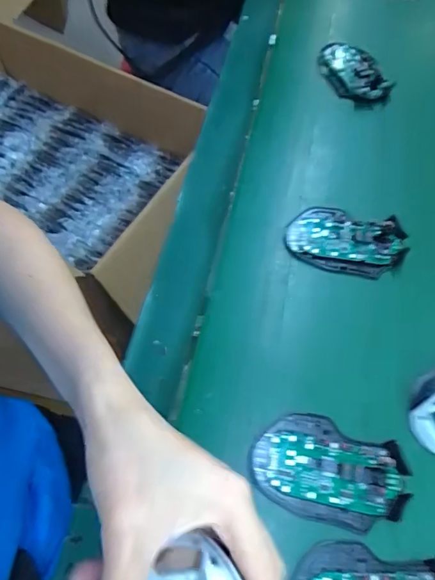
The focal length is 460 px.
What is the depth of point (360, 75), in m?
0.59
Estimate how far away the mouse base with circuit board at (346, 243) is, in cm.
46.0
